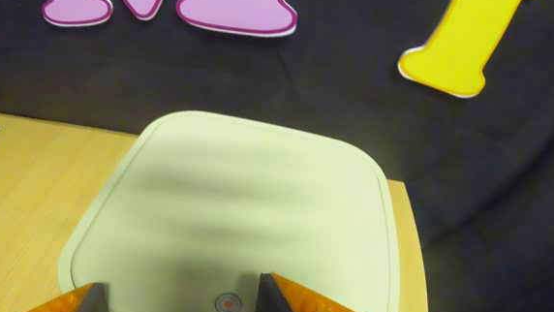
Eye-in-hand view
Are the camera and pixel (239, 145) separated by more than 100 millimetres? yep
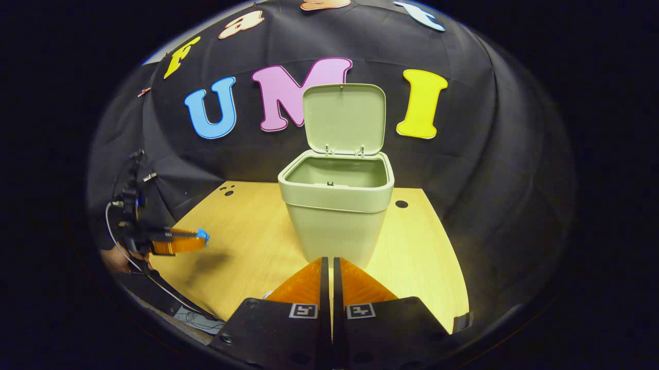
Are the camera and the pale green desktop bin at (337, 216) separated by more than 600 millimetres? nope
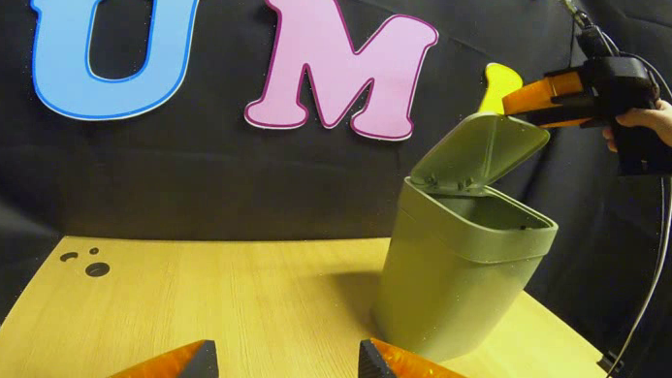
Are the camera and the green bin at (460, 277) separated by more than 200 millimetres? yep
